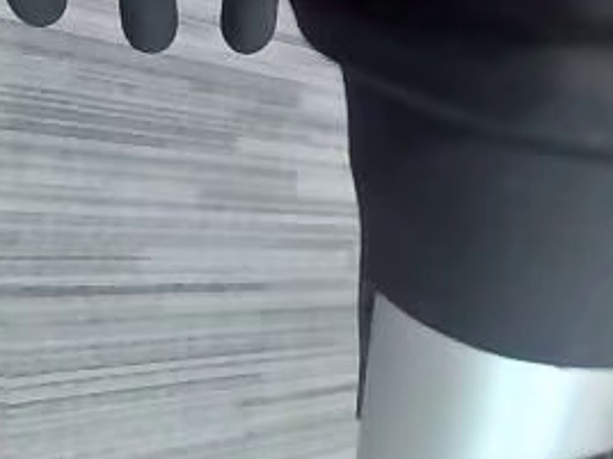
Would you say the spot at pixel (273, 345) or the spot at pixel (598, 341) is farther from the camera?
1: the spot at pixel (598, 341) 2: the spot at pixel (273, 345)

2

Would you say the spot at pixel (74, 295) or the spot at pixel (575, 382) is farther from the camera?
1: the spot at pixel (575, 382) 2: the spot at pixel (74, 295)

2

Would you say the spot at pixel (113, 129) or the spot at pixel (385, 3) is farther from the camera?
1: the spot at pixel (385, 3) 2: the spot at pixel (113, 129)

2

